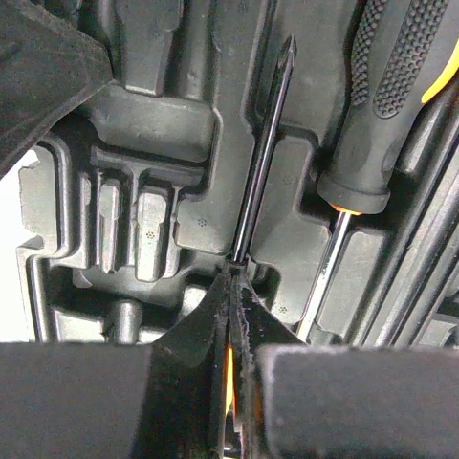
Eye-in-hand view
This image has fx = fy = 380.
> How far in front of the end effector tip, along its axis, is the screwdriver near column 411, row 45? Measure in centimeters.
1.7
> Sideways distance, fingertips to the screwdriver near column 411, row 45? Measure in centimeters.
right by 4.6
